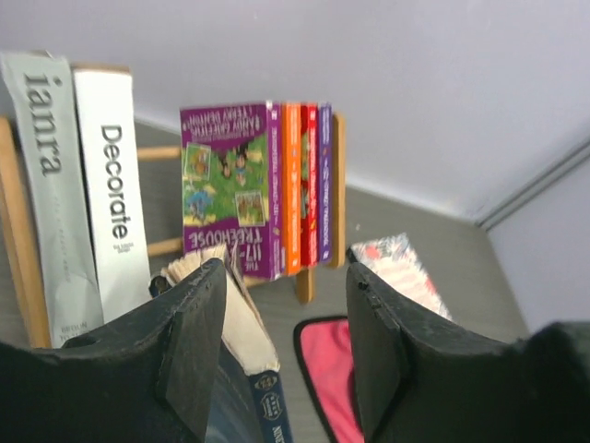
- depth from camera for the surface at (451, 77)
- 26.4 inches
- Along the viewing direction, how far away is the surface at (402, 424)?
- 2.9 inches
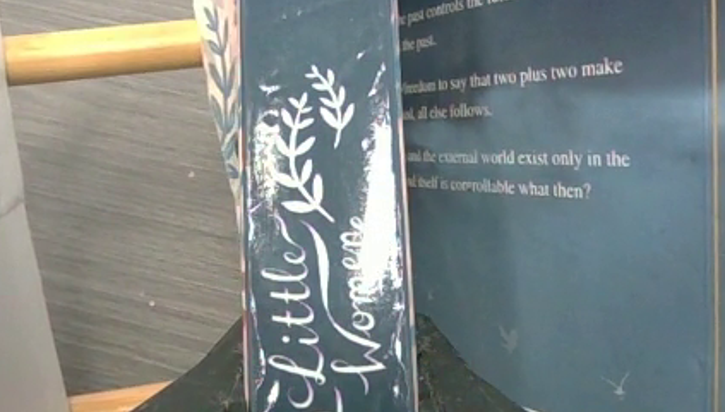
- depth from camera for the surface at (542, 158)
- 6.0 inches
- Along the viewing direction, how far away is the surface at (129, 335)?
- 11.8 inches
